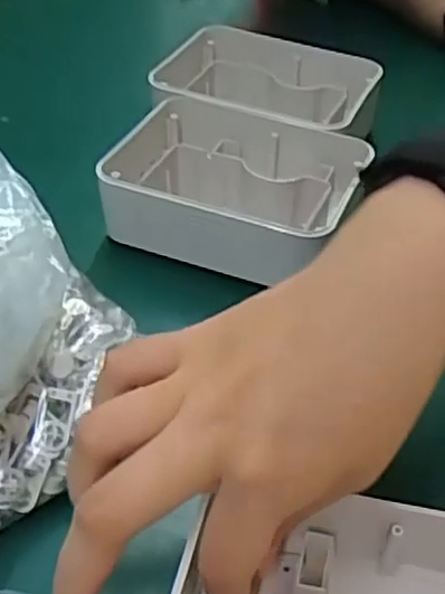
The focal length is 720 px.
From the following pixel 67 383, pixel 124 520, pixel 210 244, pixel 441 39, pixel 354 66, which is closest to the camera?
pixel 124 520

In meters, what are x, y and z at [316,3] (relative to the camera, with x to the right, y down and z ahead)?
(0.090, -0.271, 0.691)

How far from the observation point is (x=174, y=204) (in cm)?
36.1

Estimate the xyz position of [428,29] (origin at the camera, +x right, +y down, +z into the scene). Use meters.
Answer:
(0.172, -0.219, 0.602)

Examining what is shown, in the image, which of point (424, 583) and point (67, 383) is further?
point (67, 383)

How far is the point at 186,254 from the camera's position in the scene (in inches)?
14.95

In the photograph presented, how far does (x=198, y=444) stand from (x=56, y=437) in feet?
0.30

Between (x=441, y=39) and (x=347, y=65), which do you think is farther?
(x=441, y=39)

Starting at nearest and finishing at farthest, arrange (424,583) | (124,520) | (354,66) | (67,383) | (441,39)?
(124,520) < (424,583) < (67,383) < (354,66) < (441,39)

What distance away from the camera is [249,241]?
356mm

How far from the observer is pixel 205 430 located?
0.663 ft

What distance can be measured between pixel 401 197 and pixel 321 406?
0.07 metres

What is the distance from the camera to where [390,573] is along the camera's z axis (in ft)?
0.83

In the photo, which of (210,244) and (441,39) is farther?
(441,39)

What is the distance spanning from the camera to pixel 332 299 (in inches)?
8.60

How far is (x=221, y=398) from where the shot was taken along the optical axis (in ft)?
0.67

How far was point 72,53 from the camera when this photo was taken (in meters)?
0.85

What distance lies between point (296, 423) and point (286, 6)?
1.960 ft

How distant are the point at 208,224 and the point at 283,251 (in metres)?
0.04

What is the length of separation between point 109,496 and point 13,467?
0.08 m

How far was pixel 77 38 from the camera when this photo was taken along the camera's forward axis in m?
0.83

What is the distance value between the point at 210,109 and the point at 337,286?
23.9 cm

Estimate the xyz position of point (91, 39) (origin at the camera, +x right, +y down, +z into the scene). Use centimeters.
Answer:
(-13.9, -27.5, 82.6)
